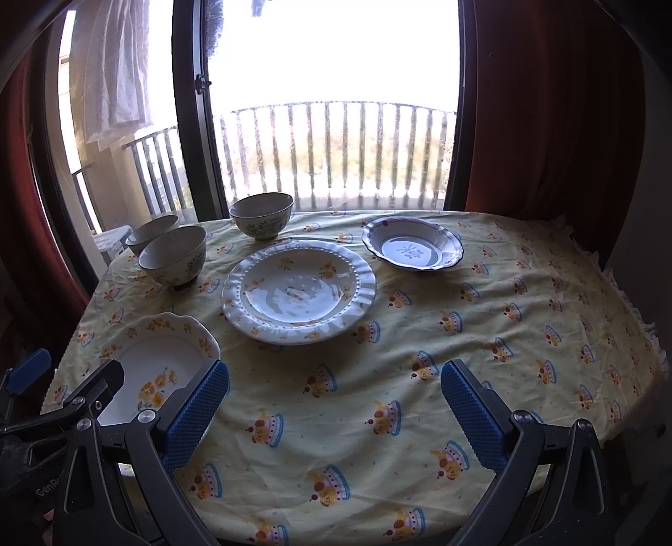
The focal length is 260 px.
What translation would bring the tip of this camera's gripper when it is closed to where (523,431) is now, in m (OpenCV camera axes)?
(0.058, 0.008, -0.074)

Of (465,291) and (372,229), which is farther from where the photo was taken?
(372,229)

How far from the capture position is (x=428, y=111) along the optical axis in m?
0.599

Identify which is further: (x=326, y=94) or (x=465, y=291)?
(x=326, y=94)

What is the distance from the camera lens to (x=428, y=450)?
20.0 centimetres

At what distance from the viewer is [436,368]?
10.70 inches

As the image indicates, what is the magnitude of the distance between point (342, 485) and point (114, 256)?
166.5 cm

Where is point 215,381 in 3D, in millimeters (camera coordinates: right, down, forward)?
(-50, 39, 96)

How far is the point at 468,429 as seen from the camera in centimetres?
7.8

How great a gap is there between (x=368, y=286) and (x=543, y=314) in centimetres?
30.4

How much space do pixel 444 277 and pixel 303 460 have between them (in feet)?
1.102

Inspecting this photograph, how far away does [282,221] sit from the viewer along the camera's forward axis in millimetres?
453

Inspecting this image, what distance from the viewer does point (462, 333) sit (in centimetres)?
30.8

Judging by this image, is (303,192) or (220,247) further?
(303,192)

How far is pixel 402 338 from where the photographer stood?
30.4 centimetres

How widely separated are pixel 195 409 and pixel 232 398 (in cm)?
19.3

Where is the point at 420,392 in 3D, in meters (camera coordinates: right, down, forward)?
(0.092, 0.111, 0.249)

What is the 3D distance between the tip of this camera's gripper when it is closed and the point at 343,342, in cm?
17.8

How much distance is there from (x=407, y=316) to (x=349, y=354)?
0.098 metres

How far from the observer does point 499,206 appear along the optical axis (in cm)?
58.6

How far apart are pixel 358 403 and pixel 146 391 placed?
0.251 metres

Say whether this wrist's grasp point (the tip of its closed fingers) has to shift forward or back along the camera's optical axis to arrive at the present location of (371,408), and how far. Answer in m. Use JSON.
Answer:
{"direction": "forward", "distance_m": 0.111}

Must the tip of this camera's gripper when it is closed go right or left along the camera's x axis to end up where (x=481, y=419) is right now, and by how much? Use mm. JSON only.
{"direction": "right", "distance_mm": 50}

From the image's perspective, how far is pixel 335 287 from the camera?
1.201 ft

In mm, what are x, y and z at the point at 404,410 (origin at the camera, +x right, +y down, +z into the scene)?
(71, 124, 235)

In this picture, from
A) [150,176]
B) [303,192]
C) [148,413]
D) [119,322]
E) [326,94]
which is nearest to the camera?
[148,413]

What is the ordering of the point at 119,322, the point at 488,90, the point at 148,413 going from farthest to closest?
the point at 488,90 > the point at 119,322 > the point at 148,413
